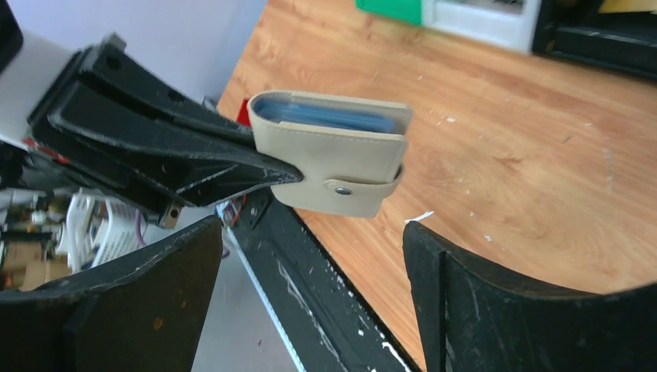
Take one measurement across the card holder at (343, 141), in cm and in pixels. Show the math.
True size ≈ 7.6 cm
Edges: (255, 144), (401, 163)
Apparent size = √((401 − 255)² + (163 − 144)²) = 147 px
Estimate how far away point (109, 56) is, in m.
0.168
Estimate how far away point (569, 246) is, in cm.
25.4
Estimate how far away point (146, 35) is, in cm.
65.1
